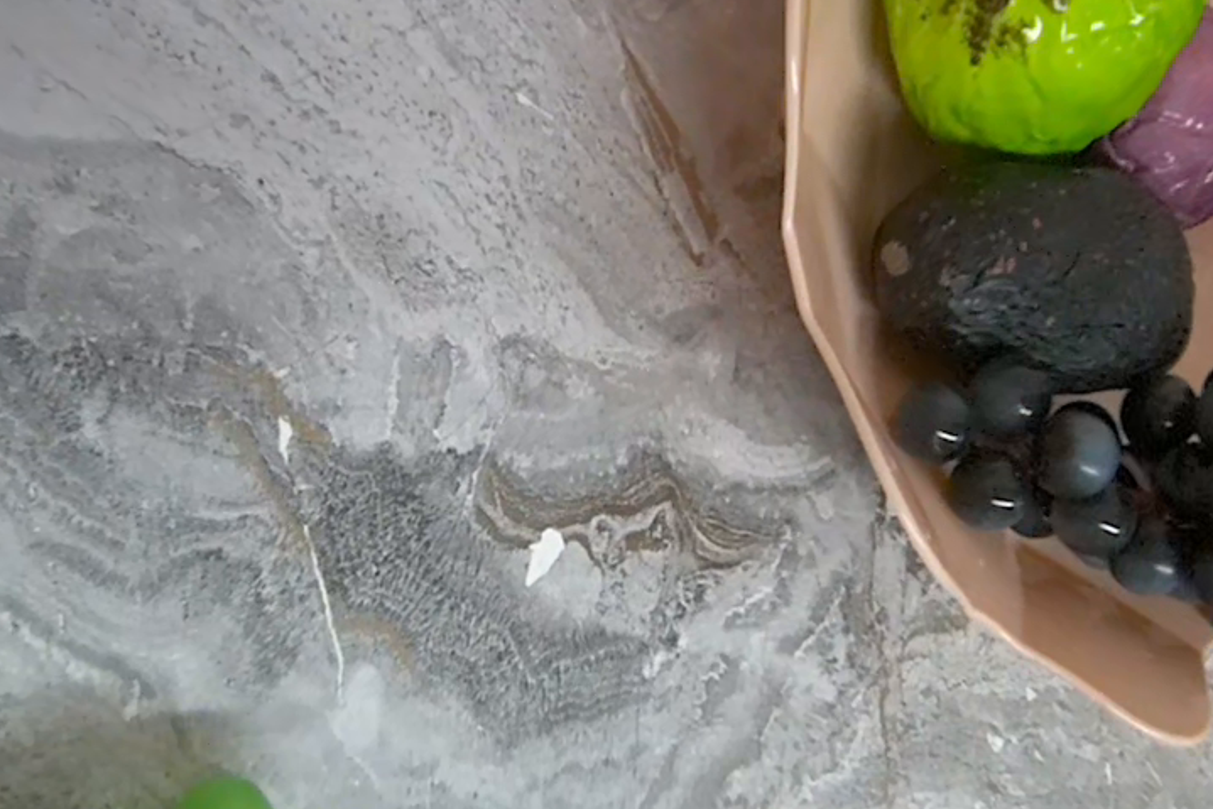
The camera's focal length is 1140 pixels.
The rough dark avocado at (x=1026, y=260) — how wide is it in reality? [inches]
My estimate is 1.7 inches.

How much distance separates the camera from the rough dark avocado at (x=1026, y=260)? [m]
Around 0.259 metres.

